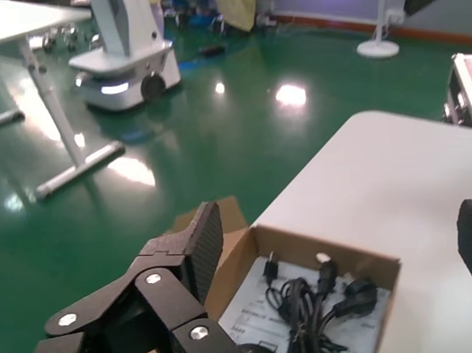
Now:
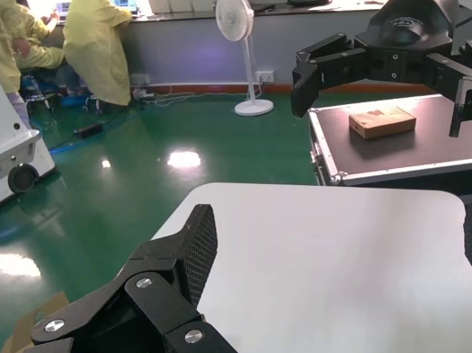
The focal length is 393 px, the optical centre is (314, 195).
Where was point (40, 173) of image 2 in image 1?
[167, 85]
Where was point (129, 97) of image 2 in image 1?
[253, 22]
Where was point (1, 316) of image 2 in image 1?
[126, 210]
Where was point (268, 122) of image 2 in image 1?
[388, 68]
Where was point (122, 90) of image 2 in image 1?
[248, 14]
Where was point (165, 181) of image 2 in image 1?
[280, 112]
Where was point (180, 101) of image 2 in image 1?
[301, 34]
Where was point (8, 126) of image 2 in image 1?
[147, 34]
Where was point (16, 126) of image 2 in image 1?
[154, 35]
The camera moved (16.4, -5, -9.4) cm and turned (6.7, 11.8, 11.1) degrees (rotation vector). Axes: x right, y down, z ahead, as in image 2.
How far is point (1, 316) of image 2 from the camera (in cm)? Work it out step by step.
In image 1: (126, 210)
Lens distortion: too large to triangulate
Depth by eye ≈ 155.1 cm
